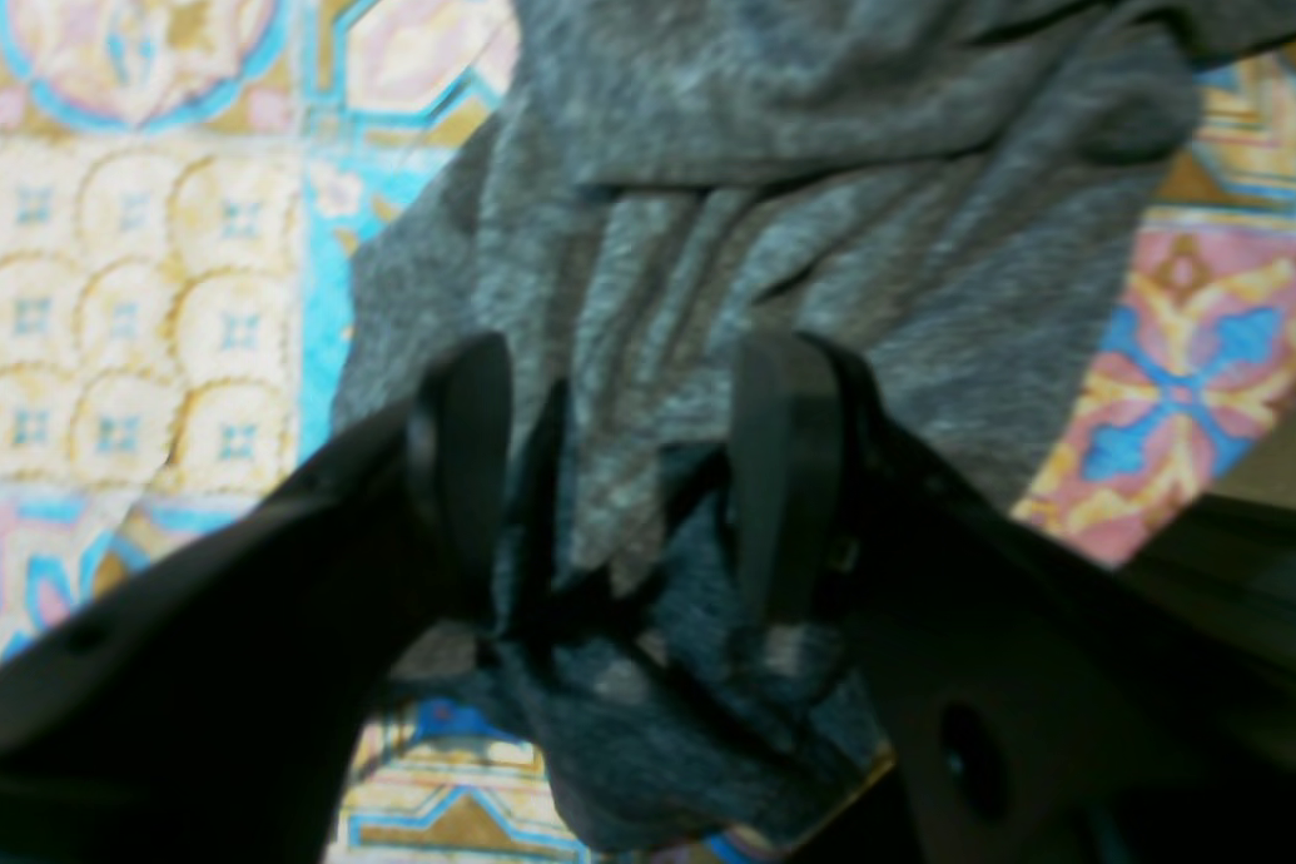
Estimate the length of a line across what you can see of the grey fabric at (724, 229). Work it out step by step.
Actual span ≈ 14.9 cm
Edges: (512, 90), (1049, 442)
Span in the image = √((1049 − 512)² + (442 − 90)²) = 642 px
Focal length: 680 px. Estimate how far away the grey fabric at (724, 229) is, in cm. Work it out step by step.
Distance = focal length × actual span / span in the image = 680 × 14.9 / 642 = 15.8 cm
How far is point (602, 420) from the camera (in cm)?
16.1
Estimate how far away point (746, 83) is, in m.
0.15
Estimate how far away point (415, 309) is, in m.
0.17
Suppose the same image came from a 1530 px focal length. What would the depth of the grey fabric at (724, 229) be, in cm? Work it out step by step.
Distance = focal length × actual span / span in the image = 1530 × 14.9 / 642 = 35.5 cm
